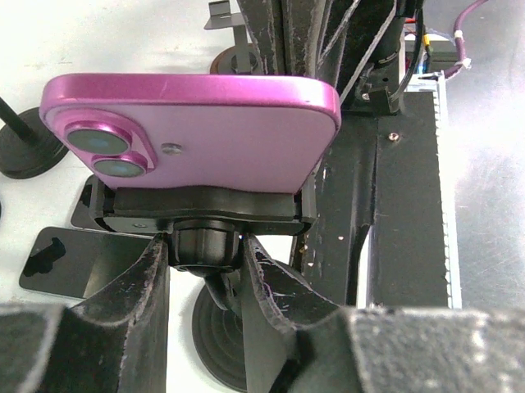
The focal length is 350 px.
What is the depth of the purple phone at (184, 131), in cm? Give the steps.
Physical span: about 6.6 cm
Opposite edges: (50, 129), (335, 135)
Span in pixels = sqrt((335 - 50)^2 + (135 - 129)^2) = 285 px
Depth = focal length * physical span / span in pixels = 350 * 6.6 / 285 = 8.1 cm
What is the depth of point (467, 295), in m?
0.284
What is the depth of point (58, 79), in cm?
7.4
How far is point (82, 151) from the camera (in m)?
0.090
